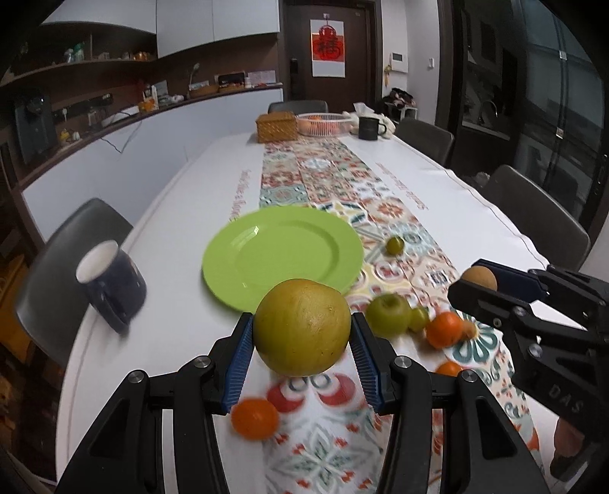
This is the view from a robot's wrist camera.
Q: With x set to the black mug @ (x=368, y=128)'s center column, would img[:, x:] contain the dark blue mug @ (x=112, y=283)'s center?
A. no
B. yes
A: A.
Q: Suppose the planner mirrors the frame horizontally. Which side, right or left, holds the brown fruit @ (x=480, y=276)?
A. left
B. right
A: A.
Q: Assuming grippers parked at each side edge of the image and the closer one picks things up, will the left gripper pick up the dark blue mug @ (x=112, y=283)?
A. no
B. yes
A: B.
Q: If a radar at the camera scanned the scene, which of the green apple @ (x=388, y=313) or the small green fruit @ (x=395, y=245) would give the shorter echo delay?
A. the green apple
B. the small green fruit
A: A.
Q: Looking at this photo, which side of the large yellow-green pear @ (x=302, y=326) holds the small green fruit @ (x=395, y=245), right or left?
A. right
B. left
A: A.
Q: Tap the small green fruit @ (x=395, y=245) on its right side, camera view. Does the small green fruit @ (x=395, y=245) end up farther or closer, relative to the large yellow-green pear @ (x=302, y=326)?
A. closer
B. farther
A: A.
